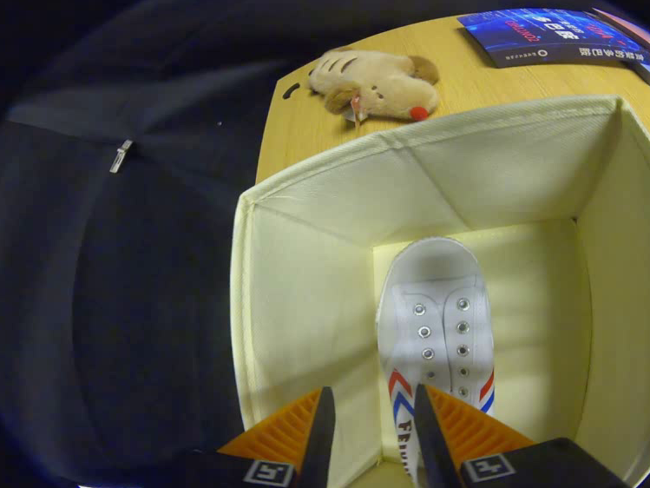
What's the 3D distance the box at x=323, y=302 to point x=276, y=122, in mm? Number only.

470

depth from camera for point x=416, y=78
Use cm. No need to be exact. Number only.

29

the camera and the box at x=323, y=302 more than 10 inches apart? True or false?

False

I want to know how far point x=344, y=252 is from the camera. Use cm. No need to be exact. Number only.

22

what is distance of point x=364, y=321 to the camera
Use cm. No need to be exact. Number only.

23

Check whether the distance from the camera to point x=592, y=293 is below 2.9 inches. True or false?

False

